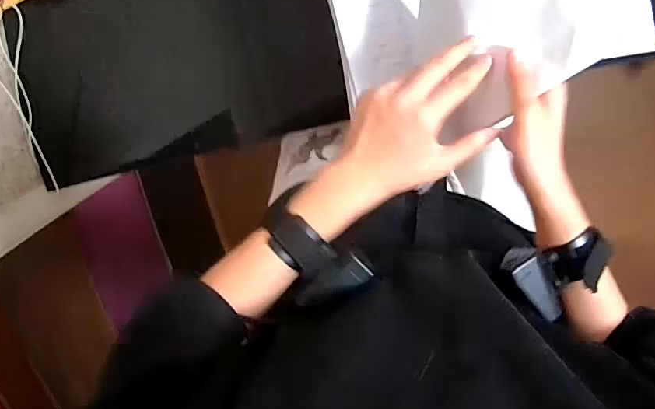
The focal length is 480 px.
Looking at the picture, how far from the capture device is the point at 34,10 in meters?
0.720

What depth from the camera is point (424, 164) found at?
0.372m

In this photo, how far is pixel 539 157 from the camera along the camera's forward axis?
0.343 m

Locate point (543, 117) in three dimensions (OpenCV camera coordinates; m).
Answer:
(0.167, -0.065, 0.339)

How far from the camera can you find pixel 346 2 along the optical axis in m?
0.557

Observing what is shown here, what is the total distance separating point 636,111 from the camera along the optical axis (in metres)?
1.462

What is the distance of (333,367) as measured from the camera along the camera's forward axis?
0.990ft

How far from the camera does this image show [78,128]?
34.77 inches

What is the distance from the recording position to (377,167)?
0.379 metres

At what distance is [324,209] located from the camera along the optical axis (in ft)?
1.281

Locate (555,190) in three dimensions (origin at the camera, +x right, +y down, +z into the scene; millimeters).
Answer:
(181, -8, 350)

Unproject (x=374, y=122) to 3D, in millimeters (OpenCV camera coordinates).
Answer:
(37, -65, 373)
